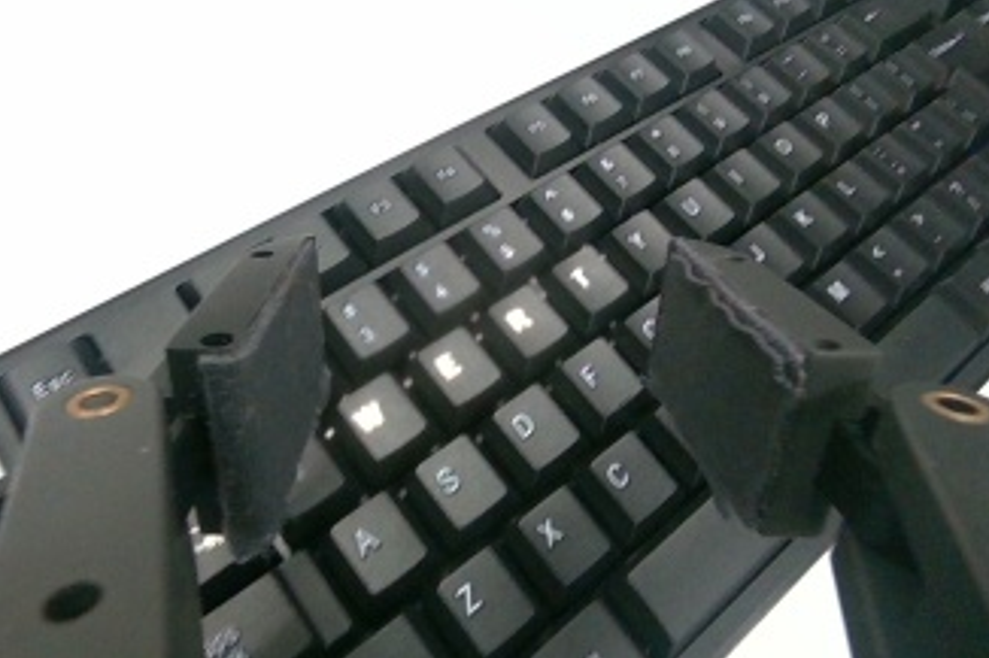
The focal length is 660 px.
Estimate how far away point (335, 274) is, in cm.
14.3
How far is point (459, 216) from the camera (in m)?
0.155
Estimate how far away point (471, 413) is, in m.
0.133
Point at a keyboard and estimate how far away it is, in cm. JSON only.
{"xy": [835, 128], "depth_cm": 17.8}
